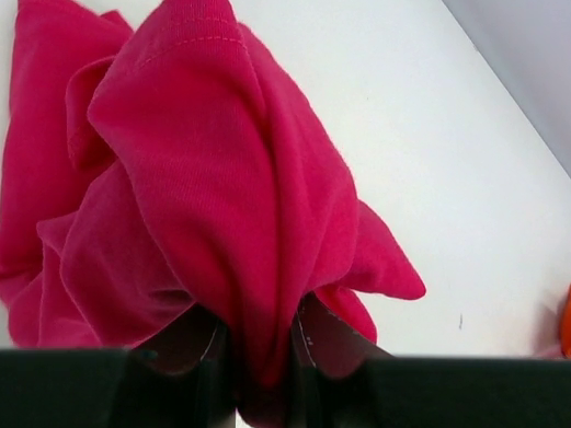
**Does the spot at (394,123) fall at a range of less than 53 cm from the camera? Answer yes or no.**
Yes.

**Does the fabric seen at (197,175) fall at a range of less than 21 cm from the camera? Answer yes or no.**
Yes.

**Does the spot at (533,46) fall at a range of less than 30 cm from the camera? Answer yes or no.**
No.

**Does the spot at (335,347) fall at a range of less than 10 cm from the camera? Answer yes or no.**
Yes.

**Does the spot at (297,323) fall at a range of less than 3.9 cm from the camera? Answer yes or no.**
No.

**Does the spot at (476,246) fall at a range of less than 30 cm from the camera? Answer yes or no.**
No.

